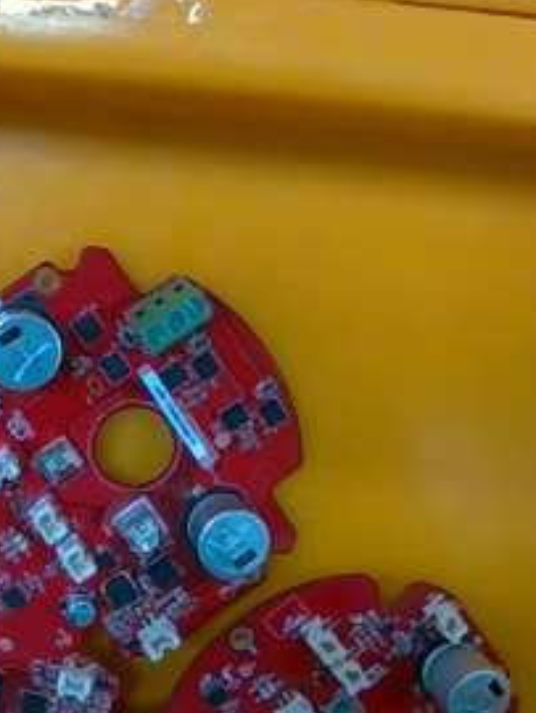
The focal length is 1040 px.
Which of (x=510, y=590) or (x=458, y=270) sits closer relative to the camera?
(x=458, y=270)

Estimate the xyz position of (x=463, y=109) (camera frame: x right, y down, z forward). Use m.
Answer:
(0.031, -0.039, 0.173)

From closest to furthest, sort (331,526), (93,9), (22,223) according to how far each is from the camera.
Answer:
(93,9)
(22,223)
(331,526)

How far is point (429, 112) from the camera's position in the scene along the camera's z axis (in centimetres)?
17.5

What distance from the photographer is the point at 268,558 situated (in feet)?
0.83

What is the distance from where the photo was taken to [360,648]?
0.815ft

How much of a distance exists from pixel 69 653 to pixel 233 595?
4.1cm

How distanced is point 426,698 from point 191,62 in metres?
0.17

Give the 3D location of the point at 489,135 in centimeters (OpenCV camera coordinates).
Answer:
(3.9, -3.9, 19.1)

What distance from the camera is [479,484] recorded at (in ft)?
0.84

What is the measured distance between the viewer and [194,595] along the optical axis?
0.24 meters

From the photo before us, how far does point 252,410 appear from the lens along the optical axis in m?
0.24

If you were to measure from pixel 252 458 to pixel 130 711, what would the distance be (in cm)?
7.1

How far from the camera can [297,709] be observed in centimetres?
24.8

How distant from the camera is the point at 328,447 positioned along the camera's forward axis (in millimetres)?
248

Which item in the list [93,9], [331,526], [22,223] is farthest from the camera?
[331,526]

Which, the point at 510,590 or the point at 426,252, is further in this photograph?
the point at 510,590

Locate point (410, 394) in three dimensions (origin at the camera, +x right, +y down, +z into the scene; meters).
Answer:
(0.033, 0.009, 0.248)

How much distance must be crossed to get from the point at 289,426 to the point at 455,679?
0.229 feet

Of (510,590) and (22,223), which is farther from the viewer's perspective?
(510,590)

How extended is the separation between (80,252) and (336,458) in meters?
0.08

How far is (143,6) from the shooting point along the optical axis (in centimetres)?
16.1

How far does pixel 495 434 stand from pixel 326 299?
0.05m
